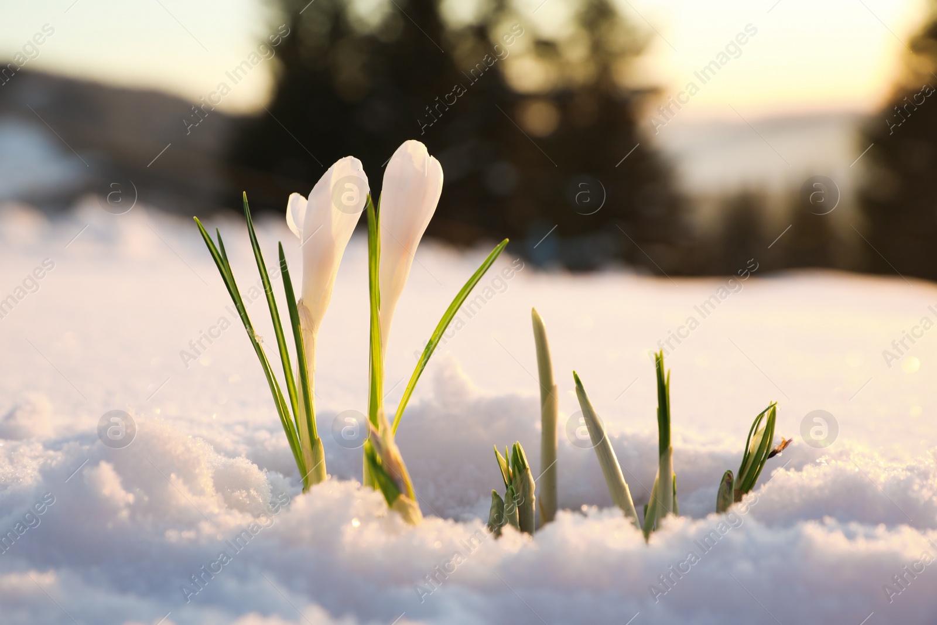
Q1. Can you estimate how wide the white crocus flower located at (324,239) actually is, in centimeters?
A1. Around 1.5 centimeters

Q2. How far is it from the white crocus flower located at (324,239) over to the green leaf blade located at (443,329), in centimeters?
A2. Around 4.5 centimeters

Q3. The white crocus flower located at (324,239), length end to end, in centimeters?
A3. Around 6.0 centimeters

Q4. Before I go further, how long is the narrow green leaf located at (255,343), in centimeters?
A4. Around 8.0 centimeters

